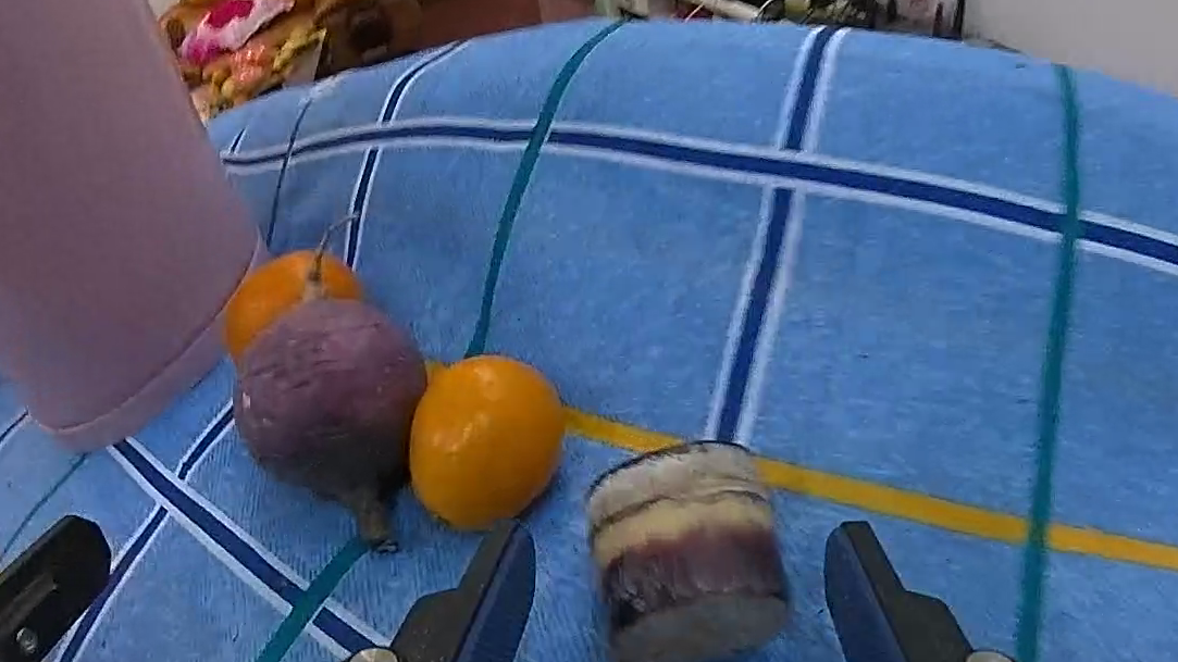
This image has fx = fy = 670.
The estimated width of the orange at (490, 421) is 3.5cm.
Of the blue checked cloth and the orange at (490, 421), the shallower in depth is the orange.
